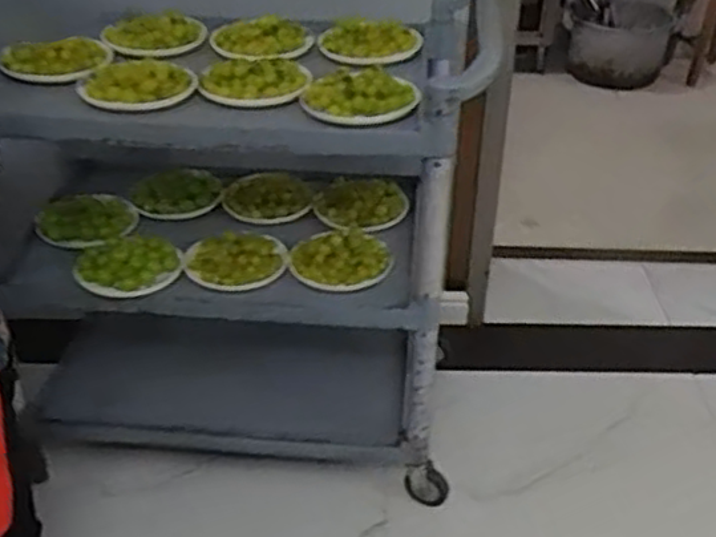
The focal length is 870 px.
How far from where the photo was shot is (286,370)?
75.59 inches

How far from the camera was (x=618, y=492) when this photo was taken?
6.141ft

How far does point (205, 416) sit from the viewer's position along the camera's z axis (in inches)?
72.94

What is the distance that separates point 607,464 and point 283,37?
3.787 ft

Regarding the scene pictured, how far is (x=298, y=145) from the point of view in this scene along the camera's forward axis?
1412mm

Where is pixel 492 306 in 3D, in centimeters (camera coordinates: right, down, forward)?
(38.3, 10.8, 247.6)

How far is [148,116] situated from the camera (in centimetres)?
145.2

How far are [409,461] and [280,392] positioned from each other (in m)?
0.312

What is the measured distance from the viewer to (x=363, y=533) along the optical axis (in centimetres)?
182.1

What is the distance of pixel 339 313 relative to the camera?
63.55 inches

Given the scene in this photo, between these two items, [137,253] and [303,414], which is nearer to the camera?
[137,253]

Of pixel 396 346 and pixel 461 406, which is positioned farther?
pixel 461 406

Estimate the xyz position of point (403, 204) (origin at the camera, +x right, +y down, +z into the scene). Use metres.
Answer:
(0.095, -0.135, 1.829)

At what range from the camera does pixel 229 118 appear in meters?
1.440

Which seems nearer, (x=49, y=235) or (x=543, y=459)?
(x=49, y=235)

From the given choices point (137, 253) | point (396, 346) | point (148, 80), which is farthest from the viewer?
point (396, 346)

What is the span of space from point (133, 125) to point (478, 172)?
3.178 ft

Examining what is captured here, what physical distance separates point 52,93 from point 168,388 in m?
0.725

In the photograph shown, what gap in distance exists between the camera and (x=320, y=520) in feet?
6.058

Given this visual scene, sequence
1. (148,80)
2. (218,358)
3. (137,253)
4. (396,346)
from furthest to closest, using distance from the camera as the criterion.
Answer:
(218,358)
(396,346)
(137,253)
(148,80)

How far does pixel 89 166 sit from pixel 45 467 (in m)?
0.648

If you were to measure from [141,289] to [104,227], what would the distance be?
241 mm

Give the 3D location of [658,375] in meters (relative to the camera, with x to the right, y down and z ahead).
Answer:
(0.752, 0.268, 2.167)
